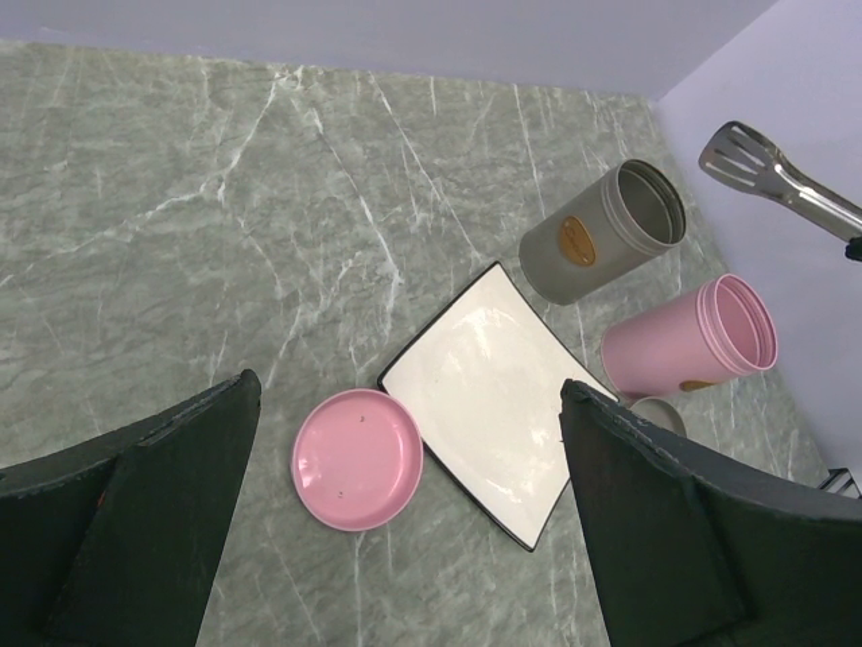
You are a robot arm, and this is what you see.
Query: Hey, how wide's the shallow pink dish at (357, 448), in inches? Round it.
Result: 4 inches
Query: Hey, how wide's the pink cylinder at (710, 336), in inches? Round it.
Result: 4 inches
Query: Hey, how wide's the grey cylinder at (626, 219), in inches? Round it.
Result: 4 inches
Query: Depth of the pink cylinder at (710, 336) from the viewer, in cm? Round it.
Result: 53 centimetres
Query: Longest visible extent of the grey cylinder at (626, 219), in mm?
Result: 186 millimetres
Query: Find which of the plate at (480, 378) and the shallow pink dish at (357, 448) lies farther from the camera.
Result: the plate
